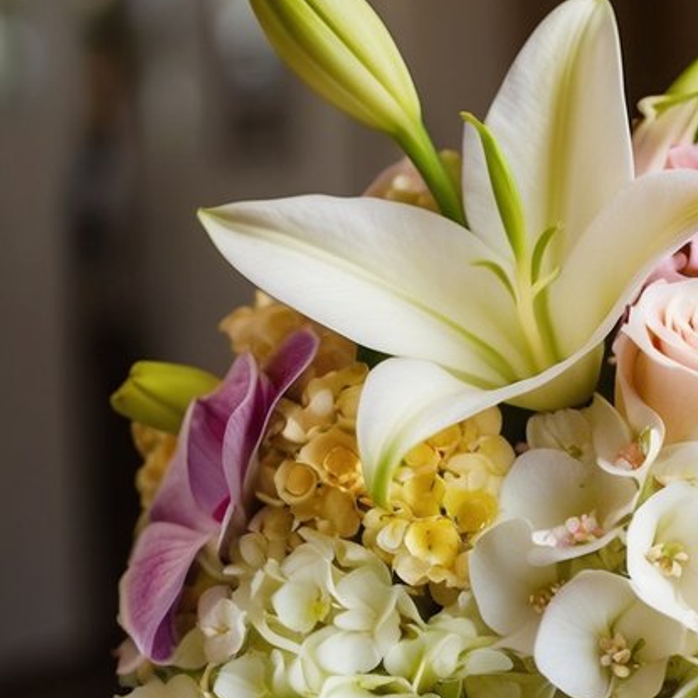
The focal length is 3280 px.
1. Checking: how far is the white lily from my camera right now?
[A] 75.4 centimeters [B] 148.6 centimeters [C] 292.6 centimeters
A
